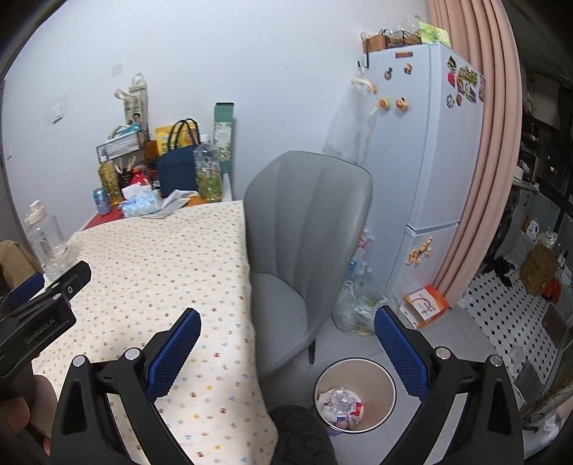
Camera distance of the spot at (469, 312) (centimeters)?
112.4 cm

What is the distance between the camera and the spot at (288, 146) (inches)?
43.6 in

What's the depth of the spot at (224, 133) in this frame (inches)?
36.4 in

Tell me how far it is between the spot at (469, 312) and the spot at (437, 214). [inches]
35.6 in

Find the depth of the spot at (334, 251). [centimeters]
55.9 cm

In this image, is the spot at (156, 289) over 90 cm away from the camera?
no

